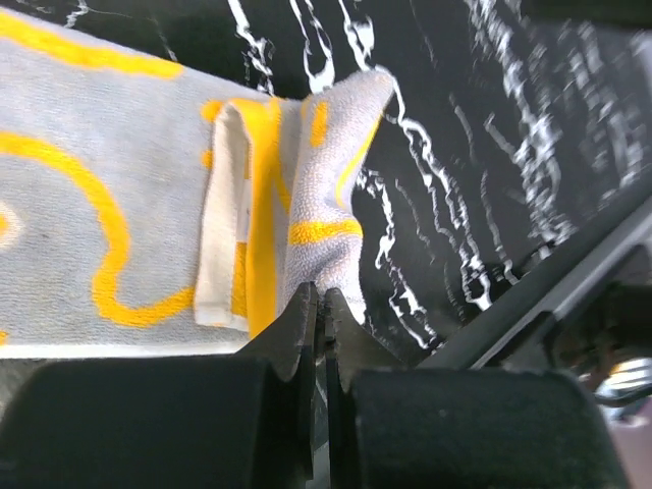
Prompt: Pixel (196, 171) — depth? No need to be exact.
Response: about 18 cm

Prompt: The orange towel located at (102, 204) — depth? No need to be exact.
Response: about 16 cm

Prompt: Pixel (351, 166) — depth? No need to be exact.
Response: about 16 cm

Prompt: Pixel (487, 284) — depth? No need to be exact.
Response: about 29 cm

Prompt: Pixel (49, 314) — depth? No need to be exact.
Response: about 15 cm

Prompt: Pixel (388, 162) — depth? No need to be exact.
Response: about 25 cm

